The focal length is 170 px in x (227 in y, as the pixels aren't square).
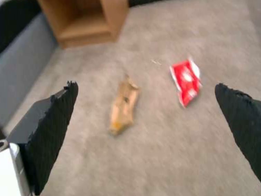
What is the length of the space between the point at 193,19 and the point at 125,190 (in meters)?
0.73

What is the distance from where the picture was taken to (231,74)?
0.61m

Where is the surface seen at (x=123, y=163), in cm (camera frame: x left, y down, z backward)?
(2.1, 15.6, -54.6)

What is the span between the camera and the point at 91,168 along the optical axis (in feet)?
1.87

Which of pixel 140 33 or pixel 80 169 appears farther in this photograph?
pixel 140 33

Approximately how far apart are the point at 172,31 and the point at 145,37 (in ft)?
0.47

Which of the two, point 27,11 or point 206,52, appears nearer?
point 206,52

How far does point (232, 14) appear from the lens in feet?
2.66

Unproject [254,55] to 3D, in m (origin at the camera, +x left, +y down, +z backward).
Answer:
(-0.476, -0.122, -0.629)

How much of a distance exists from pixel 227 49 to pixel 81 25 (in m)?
0.84

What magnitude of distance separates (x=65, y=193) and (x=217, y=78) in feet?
1.99

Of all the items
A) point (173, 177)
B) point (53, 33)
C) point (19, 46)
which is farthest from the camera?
point (53, 33)

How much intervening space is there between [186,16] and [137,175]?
0.71 meters

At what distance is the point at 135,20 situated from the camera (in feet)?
3.46

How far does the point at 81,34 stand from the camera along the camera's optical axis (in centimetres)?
101.4

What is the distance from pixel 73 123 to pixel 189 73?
0.49 metres

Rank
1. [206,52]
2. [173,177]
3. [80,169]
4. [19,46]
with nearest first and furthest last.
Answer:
[173,177], [80,169], [206,52], [19,46]

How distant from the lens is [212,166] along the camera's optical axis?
1.517 feet

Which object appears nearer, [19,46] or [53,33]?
[19,46]

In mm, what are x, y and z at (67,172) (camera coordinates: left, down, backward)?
(218, 191, -589)

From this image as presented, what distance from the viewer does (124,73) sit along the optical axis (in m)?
0.80

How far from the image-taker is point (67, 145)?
0.66 meters
